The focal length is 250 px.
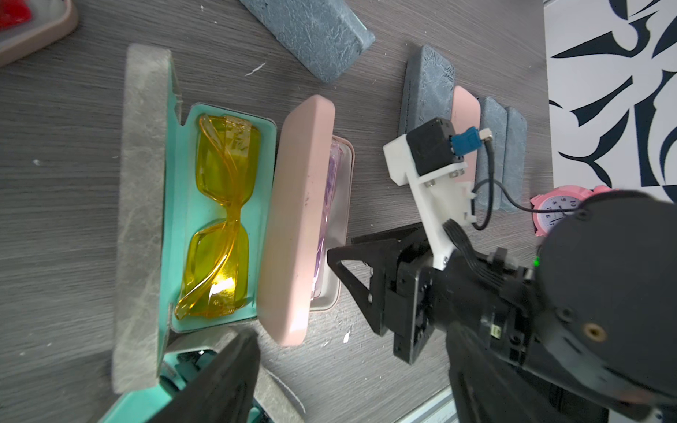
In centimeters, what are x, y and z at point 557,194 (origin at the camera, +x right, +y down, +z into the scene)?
(42.7, -3.2, 45.7)

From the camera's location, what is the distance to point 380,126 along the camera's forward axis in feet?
0.983

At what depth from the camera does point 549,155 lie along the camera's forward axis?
552 millimetres

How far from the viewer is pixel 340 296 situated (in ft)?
0.886

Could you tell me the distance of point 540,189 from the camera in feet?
1.730

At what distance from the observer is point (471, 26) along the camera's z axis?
40.1 centimetres

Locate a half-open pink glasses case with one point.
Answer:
[300, 220]

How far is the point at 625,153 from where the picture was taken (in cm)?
49.9

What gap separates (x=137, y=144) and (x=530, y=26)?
75.8cm

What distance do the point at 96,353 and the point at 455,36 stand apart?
0.537 metres

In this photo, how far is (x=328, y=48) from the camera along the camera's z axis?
205mm

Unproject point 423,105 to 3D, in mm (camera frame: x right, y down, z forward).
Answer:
(105, -122, 293)

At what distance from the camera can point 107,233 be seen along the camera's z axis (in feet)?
0.586

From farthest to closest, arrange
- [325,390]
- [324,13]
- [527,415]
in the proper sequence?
[325,390] → [324,13] → [527,415]

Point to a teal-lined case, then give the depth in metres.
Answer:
(144, 182), 0.121 metres

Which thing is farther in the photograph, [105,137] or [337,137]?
[337,137]

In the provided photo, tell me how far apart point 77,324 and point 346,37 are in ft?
0.878

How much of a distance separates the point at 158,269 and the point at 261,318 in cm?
8.8

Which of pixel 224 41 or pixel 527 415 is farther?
pixel 224 41
